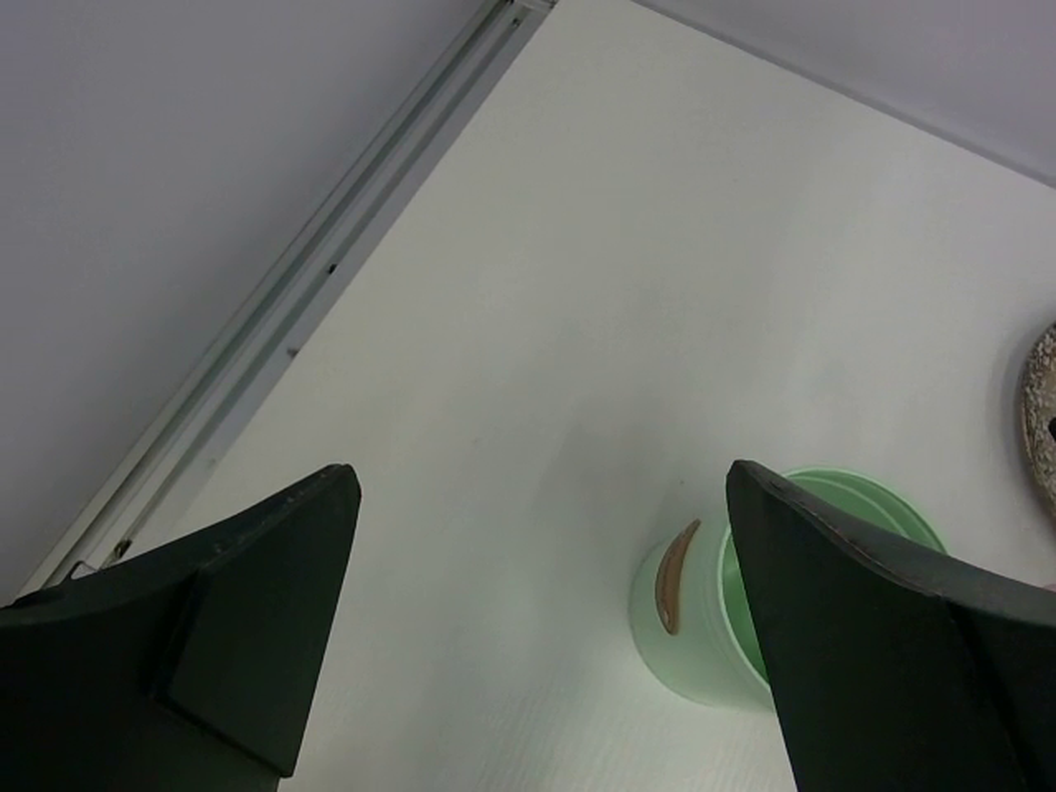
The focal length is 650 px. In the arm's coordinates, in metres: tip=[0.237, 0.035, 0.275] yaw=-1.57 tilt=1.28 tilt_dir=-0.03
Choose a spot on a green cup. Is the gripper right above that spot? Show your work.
Green cup: at (690, 617)
Spot straight below the gripper: (496, 599)
Offset right in the image ≈ 0.083 m
Offset up in the image ≈ -0.018 m
Image right, in the arm's axes = (cos(yaw), sin(yaw)) = (cos(-1.57), sin(-1.57)) = (0.001, -1.000)
Image up, in the arm's axes = (-sin(yaw), cos(yaw)) = (1.000, 0.001)
Move = offset right · image right + offset up · image up = 0.083 · (0.001, -1.000) + (-0.018) · (1.000, 0.001) = (-0.018, -0.083) m
Target = tip + move = (0.237, 0.035) + (-0.018, -0.083) = (0.219, -0.048) m
Distance to move = √((-0.018)² + (-0.083)²) = 0.085 m
Lined up (within 0.02 m)? 0.085 ≥ 0.02, so no
